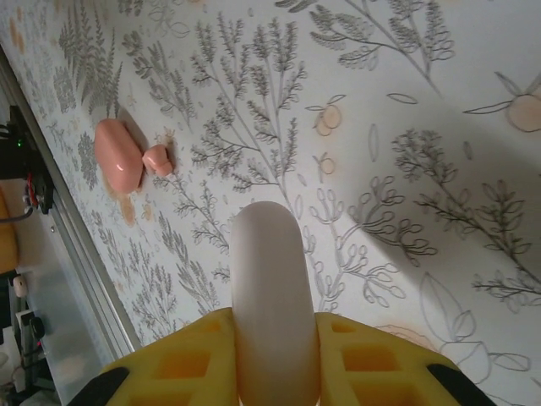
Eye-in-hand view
Which is closer to where the photo was taken from, pixel x=510, y=304 or pixel x=56, y=24? Pixel x=510, y=304
In this picture, how far from the camera is pixel x=441, y=71 (millimetres)? Roughly is fine. Don't use digits. One hundred five millimetres
So how far is pixel x=510, y=304 from pixel x=441, y=71 (millimetres)? Roughly is fine. Don't use digits. Seventy-seven millimetres
Camera distance of pixel x=305, y=50 (millimetres)? Roughly is fine. Don't use digits. One hundred thirty-nine millimetres
